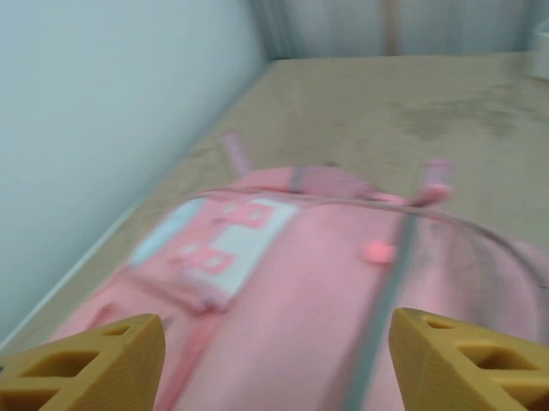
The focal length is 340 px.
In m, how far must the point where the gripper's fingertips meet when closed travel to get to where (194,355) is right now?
0.159

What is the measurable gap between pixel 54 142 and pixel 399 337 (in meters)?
0.551

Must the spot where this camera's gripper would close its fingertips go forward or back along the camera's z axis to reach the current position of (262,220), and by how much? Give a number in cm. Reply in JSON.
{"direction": "forward", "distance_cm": 20.4}

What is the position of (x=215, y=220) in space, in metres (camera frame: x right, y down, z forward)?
(-0.054, 0.017, 0.328)

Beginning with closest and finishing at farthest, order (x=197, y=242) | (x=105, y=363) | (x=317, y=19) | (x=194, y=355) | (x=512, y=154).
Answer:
(x=105, y=363) → (x=194, y=355) → (x=197, y=242) → (x=512, y=154) → (x=317, y=19)

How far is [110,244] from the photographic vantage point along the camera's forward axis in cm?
49.8

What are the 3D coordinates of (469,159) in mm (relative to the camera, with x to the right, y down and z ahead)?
(241, -53, 403)

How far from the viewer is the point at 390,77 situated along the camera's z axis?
0.579 meters

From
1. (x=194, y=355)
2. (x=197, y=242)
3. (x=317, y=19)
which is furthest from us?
(x=317, y=19)

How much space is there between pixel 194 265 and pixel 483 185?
325 millimetres

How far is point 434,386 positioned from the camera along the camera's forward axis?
0.070 meters

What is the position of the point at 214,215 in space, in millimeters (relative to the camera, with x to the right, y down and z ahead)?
(-57, 12, 340)

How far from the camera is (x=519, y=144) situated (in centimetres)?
39.6

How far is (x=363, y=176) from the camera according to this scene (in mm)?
437

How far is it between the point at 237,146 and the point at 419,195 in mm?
309

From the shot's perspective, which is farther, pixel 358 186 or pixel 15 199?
pixel 15 199

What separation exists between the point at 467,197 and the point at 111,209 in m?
0.547

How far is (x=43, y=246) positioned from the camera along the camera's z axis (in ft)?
1.667

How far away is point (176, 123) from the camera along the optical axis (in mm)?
670

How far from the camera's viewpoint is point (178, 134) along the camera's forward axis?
681 millimetres

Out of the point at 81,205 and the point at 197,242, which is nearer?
the point at 197,242

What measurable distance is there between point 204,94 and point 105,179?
28.1cm

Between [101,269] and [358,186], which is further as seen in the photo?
[101,269]

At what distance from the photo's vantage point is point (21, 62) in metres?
0.437

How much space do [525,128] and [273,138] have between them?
0.346m

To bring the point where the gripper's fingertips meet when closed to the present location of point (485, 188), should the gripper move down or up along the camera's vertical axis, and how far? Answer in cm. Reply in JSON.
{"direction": "up", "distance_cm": 5.0}

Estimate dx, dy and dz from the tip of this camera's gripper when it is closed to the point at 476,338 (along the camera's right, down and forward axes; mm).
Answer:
(44, -5, -22)
